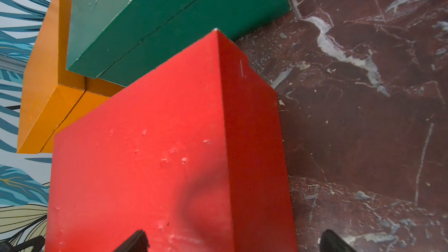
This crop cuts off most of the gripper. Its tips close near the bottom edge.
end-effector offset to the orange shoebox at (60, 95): Left: 33 cm / up: 1 cm / forward: 27 cm.
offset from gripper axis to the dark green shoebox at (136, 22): Left: 12 cm / up: 11 cm.
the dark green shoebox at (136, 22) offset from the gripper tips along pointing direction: 18 cm.
